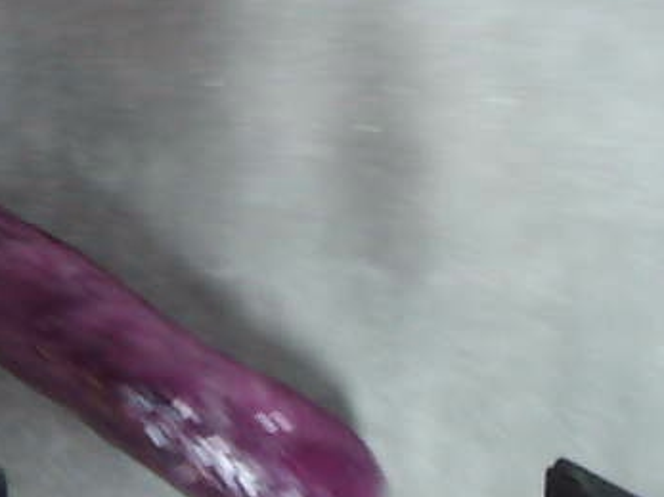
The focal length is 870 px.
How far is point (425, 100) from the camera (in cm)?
27.9
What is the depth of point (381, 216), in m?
0.270
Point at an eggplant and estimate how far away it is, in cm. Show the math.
Location: (115, 356)
Edges: (40, 391), (116, 278)
Size in pixels = √((116 − 40)² + (391 − 278)²) = 136 px
True size ≈ 3.3 cm
Distance from the camera = focal length × true size ÷ size in pixels = 870 × 3.3 ÷ 136 = 21.1 cm
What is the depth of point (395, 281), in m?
0.269
